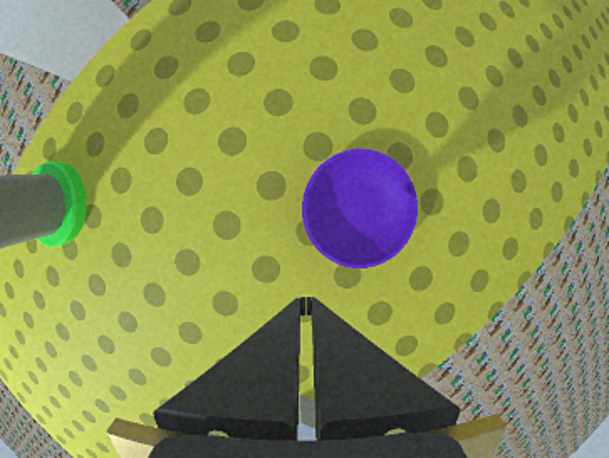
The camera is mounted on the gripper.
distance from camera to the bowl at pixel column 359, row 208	24.4 centimetres
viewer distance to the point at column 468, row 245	25.8 centimetres
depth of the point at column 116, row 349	25.9 centimetres
